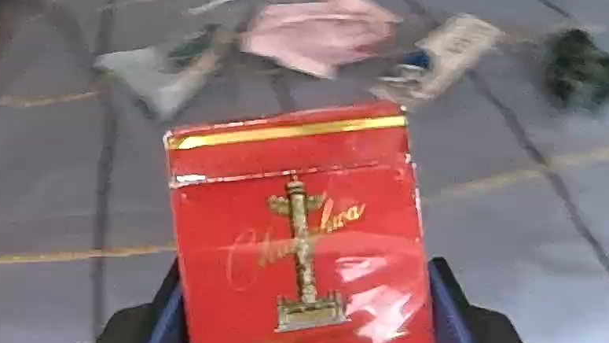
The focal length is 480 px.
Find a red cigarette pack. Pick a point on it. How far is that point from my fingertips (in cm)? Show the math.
Where the fingertips would meet: pixel (308, 273), depth ≈ 13.1 cm
Red cigarette pack: pixel (298, 239), depth ≈ 10.3 cm
Forward = object depth − fingertip depth = 10.3 − 13.1 = -2.8 cm
Right of the fingertips ≈ -0.2 cm
Down from the fingertips ≈ -1.5 cm
Straight-line distance = √(forward² + right² + down²) = √((-2.8)² + (-0.2)² + (-1.5)²) = 3.2 cm
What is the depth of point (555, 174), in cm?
32.4
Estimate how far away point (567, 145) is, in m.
0.342
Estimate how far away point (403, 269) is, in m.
0.104
